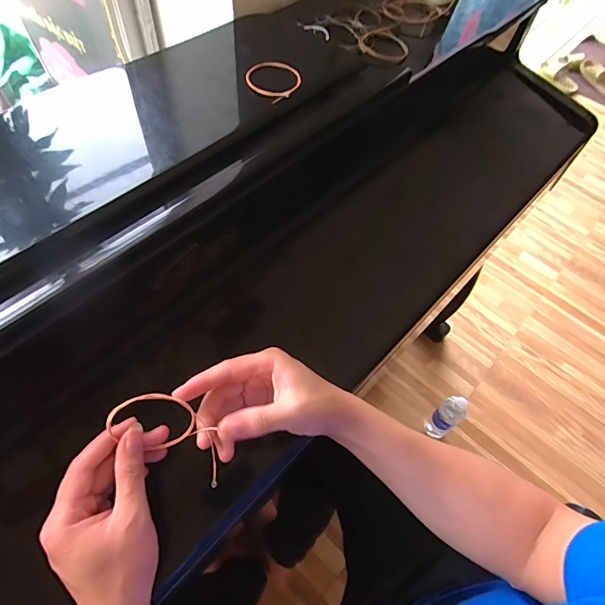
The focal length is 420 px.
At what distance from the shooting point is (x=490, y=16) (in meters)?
0.656

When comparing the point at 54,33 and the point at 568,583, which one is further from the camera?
the point at 54,33

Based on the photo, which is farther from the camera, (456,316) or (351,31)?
(456,316)

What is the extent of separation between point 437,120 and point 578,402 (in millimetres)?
965

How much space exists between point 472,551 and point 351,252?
1.705 ft

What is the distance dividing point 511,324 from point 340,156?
3.423 feet

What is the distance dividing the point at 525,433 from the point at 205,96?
1.195 meters

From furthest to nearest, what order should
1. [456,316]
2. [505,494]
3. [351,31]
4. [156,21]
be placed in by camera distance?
[456,316] → [156,21] → [351,31] → [505,494]

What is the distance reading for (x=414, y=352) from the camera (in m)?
1.292

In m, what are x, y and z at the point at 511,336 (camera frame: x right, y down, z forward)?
(0.674, 0.110, 1.351)

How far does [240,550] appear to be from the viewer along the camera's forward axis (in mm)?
946

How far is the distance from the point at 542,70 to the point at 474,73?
1.765m

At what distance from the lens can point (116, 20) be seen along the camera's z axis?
0.647m

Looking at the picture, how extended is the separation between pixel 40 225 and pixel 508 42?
806 millimetres

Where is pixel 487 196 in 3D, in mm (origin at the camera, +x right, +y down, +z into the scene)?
(365, -211, 832)

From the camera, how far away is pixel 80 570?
28.0 cm

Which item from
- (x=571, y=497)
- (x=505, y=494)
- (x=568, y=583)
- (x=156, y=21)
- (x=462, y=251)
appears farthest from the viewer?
(x=571, y=497)

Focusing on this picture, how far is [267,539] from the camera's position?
94.8 cm

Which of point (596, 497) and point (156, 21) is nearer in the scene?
point (156, 21)

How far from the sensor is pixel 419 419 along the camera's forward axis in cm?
121.0

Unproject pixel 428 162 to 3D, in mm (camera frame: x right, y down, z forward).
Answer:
(254, -282, 845)

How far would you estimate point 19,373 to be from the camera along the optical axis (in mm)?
467

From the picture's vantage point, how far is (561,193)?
1.633 meters
